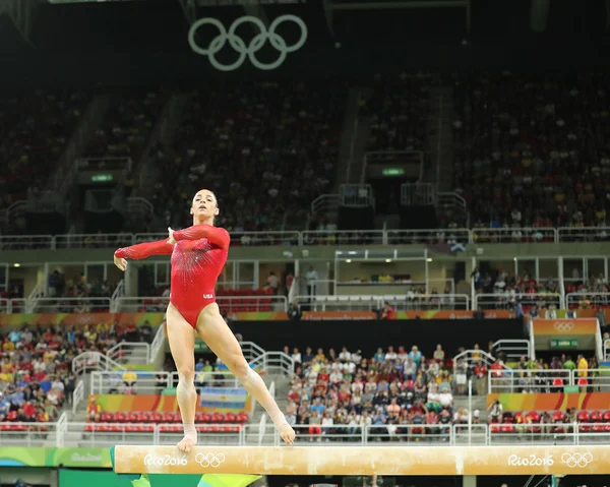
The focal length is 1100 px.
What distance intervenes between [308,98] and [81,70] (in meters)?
10.5

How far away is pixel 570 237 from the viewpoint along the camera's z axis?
37.4 m

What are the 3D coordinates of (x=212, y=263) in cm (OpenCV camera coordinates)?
(-86, 19, 1022)

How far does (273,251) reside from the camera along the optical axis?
38156 millimetres

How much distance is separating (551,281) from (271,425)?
1261cm

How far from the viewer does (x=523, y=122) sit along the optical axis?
1687 inches

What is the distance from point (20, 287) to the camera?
40531mm

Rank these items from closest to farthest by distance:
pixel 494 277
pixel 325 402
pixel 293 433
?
pixel 293 433 < pixel 325 402 < pixel 494 277

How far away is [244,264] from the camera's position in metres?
40.1

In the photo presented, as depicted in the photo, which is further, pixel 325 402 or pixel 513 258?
pixel 513 258

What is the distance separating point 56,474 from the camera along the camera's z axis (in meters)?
27.9

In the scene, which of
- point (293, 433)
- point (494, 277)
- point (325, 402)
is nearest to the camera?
point (293, 433)

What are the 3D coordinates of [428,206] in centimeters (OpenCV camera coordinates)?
(430, -127, 3812)

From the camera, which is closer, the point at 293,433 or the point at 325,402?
the point at 293,433

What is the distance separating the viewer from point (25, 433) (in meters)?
27.9

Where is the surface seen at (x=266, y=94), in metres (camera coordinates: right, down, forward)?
(-1.63, -6.38, 46.78)

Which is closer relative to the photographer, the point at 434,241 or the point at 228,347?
the point at 228,347

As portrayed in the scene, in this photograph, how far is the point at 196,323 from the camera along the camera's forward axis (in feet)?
33.3

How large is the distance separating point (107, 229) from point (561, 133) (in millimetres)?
17570

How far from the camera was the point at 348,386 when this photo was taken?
28.7m

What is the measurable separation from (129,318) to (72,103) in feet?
53.0

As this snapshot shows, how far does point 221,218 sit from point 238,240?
1134mm

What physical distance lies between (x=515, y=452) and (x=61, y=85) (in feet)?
138
